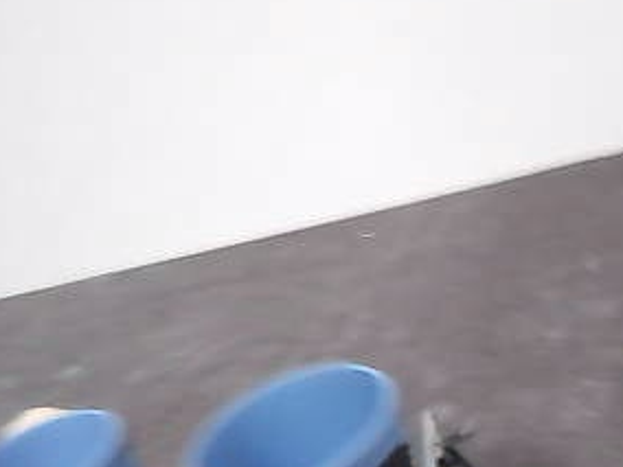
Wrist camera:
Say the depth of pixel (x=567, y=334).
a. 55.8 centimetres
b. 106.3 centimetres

a. 55.8 centimetres

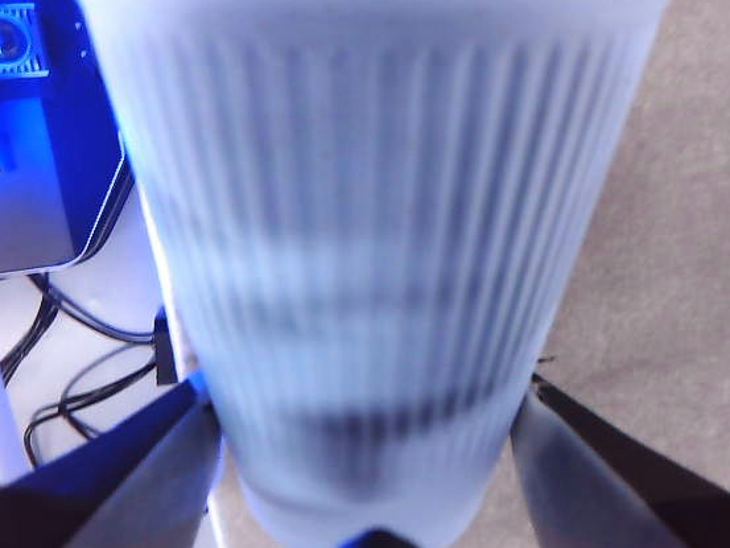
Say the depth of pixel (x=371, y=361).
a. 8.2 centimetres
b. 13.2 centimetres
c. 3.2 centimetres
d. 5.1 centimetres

a. 8.2 centimetres

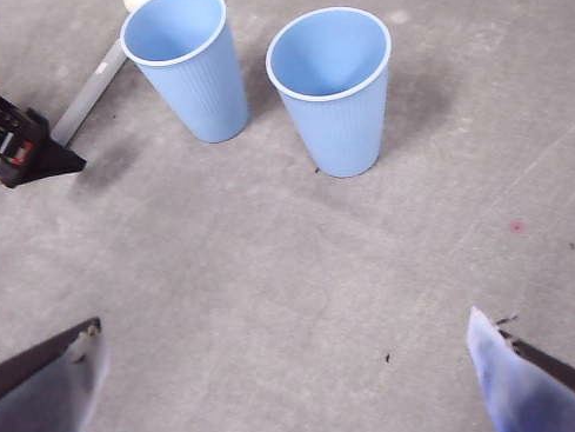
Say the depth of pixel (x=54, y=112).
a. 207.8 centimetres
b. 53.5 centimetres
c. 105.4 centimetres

b. 53.5 centimetres

